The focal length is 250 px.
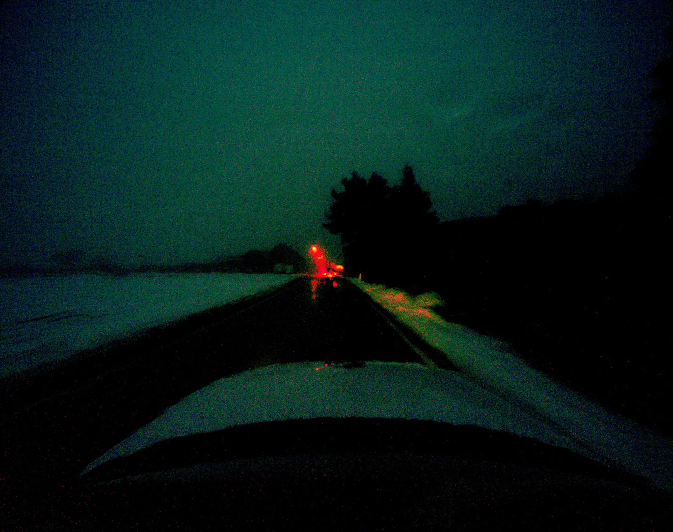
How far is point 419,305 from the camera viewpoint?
29.8 ft

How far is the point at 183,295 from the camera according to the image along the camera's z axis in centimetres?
1313

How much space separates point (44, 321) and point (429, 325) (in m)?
10.9

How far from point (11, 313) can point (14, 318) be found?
43.5 inches

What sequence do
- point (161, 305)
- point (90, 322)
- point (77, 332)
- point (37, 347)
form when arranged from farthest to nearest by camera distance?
point (161, 305), point (90, 322), point (77, 332), point (37, 347)

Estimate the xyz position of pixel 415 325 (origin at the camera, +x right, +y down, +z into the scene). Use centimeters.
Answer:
(189, 154, 643)

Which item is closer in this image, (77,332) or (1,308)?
(77,332)

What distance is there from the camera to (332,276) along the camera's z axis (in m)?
30.1

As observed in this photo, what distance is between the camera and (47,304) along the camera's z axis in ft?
33.3

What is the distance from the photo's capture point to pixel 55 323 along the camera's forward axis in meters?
7.25

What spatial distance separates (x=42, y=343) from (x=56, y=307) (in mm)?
5123

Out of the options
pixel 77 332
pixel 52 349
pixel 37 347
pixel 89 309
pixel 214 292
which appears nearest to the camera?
pixel 52 349

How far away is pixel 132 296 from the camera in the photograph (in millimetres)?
12897

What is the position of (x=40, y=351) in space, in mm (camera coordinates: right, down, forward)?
(-5496, 1559, 4598)

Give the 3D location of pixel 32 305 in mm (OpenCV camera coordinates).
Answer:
(-12315, 1617, 10044)

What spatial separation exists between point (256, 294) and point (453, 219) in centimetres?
1014

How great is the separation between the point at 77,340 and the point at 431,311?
884 centimetres

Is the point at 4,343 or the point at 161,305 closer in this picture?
the point at 4,343

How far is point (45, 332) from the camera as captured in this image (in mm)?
6598

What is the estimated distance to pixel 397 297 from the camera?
1147cm

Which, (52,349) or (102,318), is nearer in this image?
(52,349)

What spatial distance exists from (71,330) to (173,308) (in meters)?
3.20

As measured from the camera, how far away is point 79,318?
7.85 meters
